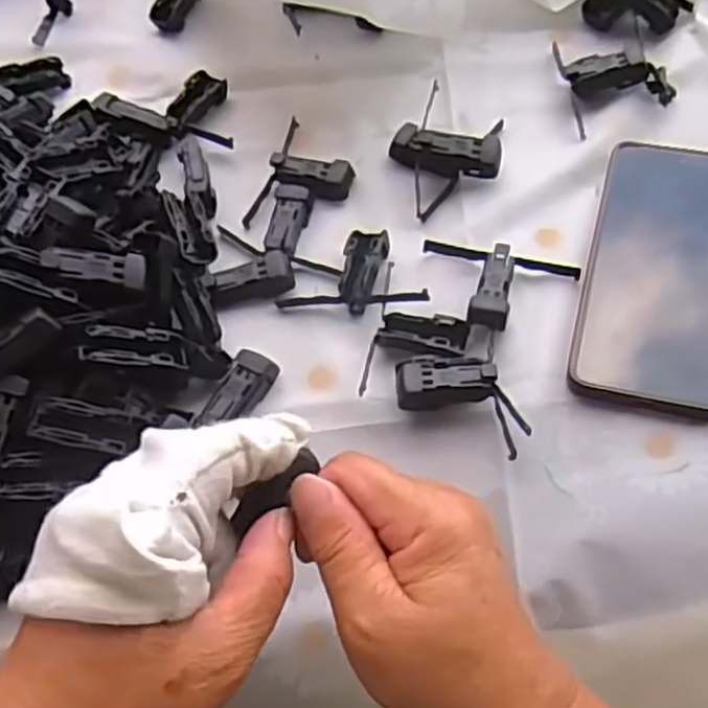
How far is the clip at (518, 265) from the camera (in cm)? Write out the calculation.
Edge pixels: (423, 250), (580, 278)
Actual size ≈ 8.4 cm
Apparent size = √((580 - 423)² + (278 - 250)²) = 159 px
Focal length ≈ 770 px
Depth = focal length · actual size / apparent size = 770 · 8.4 / 159 = 40.7 cm
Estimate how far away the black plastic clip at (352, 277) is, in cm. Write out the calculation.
Edge pixels: (276, 304), (428, 295)
Actual size ≈ 8.3 cm
Apparent size = √((428 - 276)² + (304 - 295)²) = 152 px
Depth = focal length · actual size / apparent size = 770 · 8.3 / 152 = 42.0 cm
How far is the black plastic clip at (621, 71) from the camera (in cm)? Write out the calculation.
Edge pixels: (570, 101), (665, 70)
Actual size ≈ 6.0 cm
Apparent size = √((665 - 570)² + (101 - 70)²) = 100 px
Depth = focal length · actual size / apparent size = 770 · 6.0 / 100 = 46.2 cm
